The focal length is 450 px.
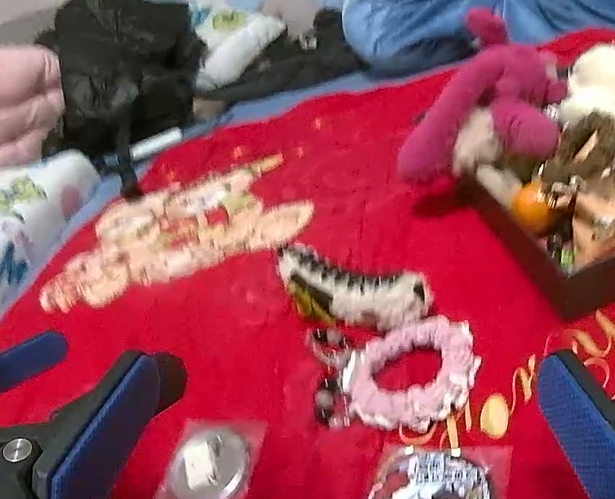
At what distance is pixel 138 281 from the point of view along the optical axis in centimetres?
43.6

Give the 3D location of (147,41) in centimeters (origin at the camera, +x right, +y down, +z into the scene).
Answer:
(-45.8, -56.9, 110.5)

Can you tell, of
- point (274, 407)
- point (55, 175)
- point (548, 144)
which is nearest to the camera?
point (274, 407)

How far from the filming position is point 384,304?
0.832 feet

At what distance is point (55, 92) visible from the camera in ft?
3.544

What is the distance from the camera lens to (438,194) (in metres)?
0.392

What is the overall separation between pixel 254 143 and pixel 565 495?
663 millimetres

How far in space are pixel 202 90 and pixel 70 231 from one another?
0.616 metres

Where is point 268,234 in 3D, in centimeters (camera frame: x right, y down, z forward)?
(-3.8, -1.5, 43.9)

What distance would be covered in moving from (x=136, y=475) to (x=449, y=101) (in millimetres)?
339

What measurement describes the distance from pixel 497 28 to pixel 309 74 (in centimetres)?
73.2

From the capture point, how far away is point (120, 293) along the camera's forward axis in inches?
16.87

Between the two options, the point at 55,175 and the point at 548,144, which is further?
the point at 55,175

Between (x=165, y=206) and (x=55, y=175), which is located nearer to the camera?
(x=165, y=206)

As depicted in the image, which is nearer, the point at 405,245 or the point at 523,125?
the point at 523,125

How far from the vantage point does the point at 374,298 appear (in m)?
0.263

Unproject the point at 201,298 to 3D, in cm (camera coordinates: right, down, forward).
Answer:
(-9.0, 4.2, 37.6)

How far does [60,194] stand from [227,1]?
3.015 ft

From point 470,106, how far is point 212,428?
0.954 feet

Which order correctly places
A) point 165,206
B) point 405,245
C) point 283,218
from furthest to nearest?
point 165,206, point 283,218, point 405,245

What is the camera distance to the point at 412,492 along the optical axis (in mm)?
177

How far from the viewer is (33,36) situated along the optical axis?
129.0 cm

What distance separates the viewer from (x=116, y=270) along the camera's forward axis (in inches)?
18.79
